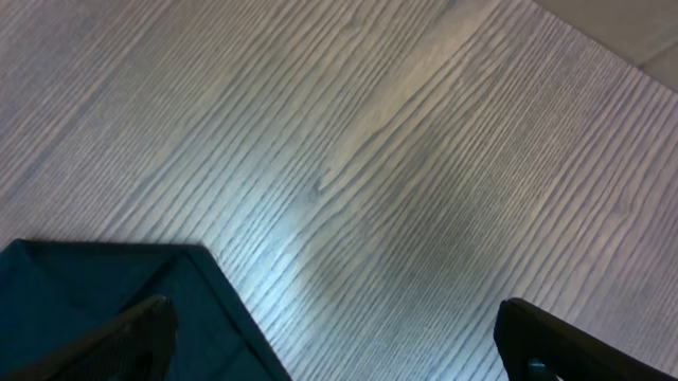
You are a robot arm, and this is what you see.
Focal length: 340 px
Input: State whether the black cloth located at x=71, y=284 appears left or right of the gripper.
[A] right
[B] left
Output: [B] left
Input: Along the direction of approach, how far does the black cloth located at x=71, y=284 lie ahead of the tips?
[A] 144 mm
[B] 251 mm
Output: [A] 144 mm
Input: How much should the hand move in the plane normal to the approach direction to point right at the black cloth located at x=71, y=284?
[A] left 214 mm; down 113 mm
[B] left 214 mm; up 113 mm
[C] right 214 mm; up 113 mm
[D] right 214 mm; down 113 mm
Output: [A] left 214 mm; down 113 mm
